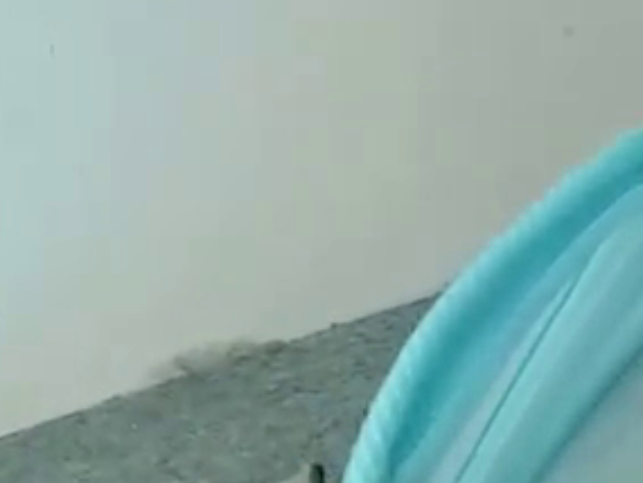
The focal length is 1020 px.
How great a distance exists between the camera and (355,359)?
0.53m

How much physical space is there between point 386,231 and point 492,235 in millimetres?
65

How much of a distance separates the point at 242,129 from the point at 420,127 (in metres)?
0.09

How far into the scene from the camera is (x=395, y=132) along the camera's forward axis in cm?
53.0

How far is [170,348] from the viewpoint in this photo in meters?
0.53

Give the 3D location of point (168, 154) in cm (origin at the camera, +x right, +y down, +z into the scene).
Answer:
(-7.2, -4.1, 49.9)

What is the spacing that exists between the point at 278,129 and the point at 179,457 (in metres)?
0.17

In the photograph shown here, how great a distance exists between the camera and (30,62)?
468mm

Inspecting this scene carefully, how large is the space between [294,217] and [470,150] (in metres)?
0.10

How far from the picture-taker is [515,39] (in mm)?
533

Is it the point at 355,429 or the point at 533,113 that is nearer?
the point at 355,429

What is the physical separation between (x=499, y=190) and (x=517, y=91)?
5.5cm

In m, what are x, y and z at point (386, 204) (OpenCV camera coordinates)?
(0.035, -0.020, 0.543)

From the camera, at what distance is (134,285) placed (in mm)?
516

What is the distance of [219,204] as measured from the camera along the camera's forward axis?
1.692 feet

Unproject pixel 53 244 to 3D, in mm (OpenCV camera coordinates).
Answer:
(-125, 2, 498)

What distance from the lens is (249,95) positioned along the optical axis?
50.2 cm

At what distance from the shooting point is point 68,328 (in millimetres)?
514

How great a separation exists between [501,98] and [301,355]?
0.569ft
